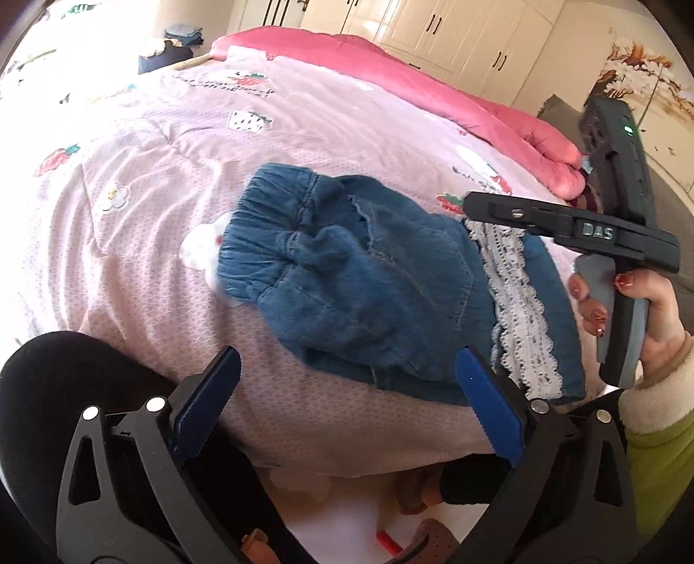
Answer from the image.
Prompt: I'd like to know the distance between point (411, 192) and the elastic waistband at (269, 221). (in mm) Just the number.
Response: 236

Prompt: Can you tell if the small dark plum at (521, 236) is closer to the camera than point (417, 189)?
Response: Not in frame

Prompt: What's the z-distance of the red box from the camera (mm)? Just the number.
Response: No red box in this image

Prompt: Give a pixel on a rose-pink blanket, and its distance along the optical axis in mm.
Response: (390, 73), 647 mm

